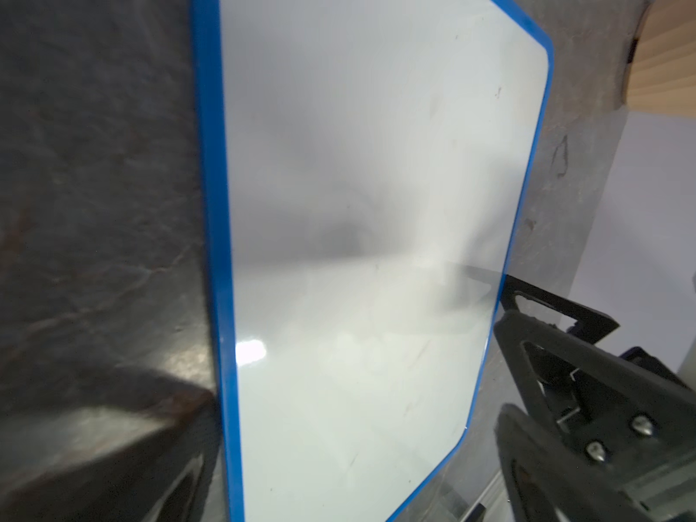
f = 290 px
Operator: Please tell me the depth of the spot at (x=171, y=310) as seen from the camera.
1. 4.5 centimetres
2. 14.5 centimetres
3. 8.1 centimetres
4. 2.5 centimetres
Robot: 3. 8.1 centimetres
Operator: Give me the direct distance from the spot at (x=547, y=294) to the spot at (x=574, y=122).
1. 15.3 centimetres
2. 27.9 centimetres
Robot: 1. 15.3 centimetres
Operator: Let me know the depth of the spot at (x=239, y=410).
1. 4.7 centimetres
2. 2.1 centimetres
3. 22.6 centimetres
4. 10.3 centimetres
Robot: 4. 10.3 centimetres
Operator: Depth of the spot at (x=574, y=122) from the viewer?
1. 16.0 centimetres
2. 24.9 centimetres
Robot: 2. 24.9 centimetres
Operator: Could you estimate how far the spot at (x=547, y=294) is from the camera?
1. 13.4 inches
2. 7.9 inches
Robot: 2. 7.9 inches
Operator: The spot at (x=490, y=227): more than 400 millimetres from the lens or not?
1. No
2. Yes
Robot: 1. No
